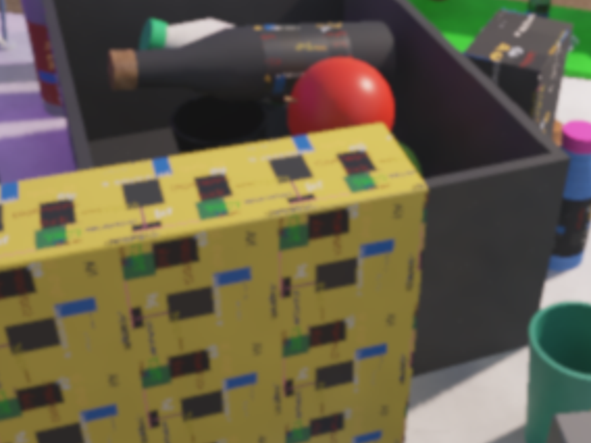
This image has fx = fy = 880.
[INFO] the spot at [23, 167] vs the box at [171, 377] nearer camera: box at [171, 377]
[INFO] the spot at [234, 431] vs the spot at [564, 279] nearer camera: spot at [234, 431]
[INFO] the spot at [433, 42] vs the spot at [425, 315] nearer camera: spot at [425, 315]
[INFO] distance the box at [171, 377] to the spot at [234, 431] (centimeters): 5
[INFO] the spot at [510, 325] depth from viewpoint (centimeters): 64
